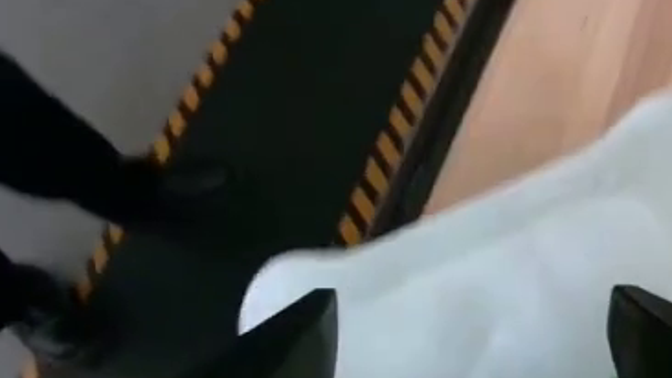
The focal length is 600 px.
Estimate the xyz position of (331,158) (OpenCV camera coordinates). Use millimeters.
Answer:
(-4, -59, 1195)

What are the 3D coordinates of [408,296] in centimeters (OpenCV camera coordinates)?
(3.5, 5.1, 28.3)

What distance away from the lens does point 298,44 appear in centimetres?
132.8

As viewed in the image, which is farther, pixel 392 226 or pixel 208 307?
pixel 208 307

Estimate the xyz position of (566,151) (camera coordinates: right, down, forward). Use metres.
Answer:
(0.120, -0.020, 0.300)

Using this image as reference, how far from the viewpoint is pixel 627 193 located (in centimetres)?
27.7

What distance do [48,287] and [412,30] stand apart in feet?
2.839

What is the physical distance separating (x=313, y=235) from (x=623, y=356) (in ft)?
3.436

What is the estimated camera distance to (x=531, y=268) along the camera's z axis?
0.277 m

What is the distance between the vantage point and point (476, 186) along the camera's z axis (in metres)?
0.303

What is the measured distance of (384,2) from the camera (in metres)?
1.326

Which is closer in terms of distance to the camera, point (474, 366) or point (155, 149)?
point (474, 366)

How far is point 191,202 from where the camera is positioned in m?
1.217

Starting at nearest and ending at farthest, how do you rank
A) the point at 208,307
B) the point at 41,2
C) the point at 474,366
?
the point at 474,366 < the point at 208,307 < the point at 41,2

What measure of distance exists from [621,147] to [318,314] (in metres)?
0.192

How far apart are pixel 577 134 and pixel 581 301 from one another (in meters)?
0.090

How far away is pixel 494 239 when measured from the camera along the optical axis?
28.4 centimetres

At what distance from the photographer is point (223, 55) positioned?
135.5 cm

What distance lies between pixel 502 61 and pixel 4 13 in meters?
1.557

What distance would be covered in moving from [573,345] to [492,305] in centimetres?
4.2

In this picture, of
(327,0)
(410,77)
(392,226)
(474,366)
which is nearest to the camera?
(474,366)

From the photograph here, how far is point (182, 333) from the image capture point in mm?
1114
